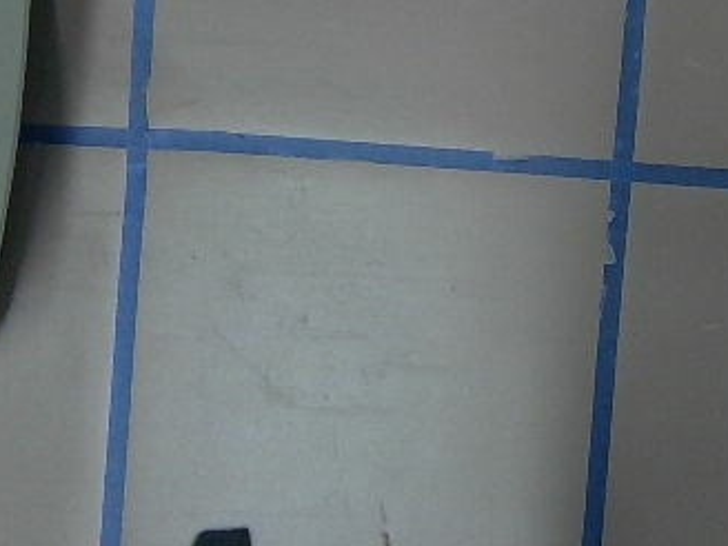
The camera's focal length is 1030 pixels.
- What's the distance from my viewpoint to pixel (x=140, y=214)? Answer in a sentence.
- That's 52.4cm.
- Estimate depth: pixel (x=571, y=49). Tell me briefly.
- Depth: 48.9cm.
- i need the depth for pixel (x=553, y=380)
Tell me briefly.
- Looks like 51.1cm.
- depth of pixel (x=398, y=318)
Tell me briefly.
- 51.6cm from the camera.
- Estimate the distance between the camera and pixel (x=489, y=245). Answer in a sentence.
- I'd estimate 50.6cm.
